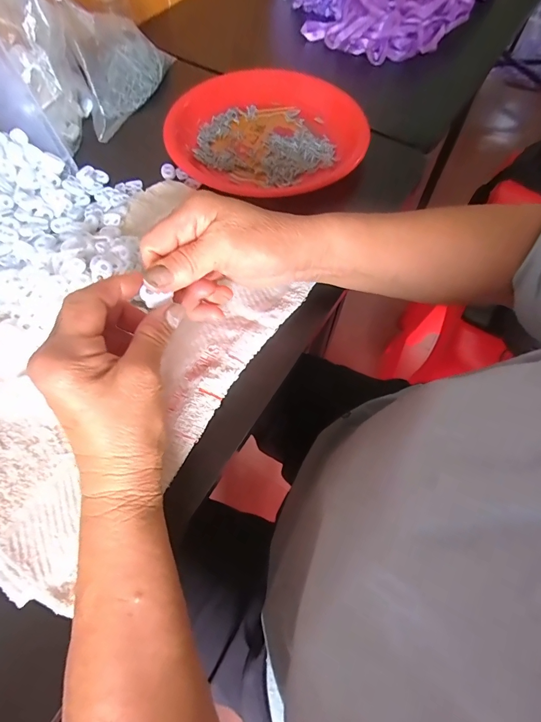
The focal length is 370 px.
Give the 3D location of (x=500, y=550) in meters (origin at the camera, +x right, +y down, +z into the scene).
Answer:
(0.105, 0.087, 0.171)

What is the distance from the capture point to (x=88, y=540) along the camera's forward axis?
0.205 metres

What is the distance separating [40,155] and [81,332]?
307 mm

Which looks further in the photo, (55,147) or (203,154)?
(203,154)

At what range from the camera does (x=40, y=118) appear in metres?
0.365

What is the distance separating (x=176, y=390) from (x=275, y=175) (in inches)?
10.79

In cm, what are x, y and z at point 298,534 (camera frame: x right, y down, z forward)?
(2.7, 17.0, 36.5)

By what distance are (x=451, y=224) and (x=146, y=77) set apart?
43.9 centimetres

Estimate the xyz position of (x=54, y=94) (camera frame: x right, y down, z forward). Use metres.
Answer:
(-0.227, -0.280, 0.392)

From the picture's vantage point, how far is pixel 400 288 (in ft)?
1.077

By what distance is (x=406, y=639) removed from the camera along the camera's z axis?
17.3cm

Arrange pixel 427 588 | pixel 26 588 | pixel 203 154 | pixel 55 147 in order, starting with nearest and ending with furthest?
pixel 427 588 → pixel 26 588 → pixel 55 147 → pixel 203 154

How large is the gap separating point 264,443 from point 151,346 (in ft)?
1.418

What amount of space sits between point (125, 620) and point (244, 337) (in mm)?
205

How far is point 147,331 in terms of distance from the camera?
0.773 feet

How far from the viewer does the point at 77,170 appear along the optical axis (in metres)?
0.410

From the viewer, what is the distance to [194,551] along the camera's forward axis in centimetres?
41.3

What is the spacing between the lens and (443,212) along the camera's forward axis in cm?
30.6

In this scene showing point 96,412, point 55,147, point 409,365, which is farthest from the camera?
point 409,365

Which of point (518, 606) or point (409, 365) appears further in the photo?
point (409, 365)

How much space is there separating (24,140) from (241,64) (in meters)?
0.626

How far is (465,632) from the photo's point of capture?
15.8 cm

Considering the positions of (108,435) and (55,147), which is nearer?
(108,435)
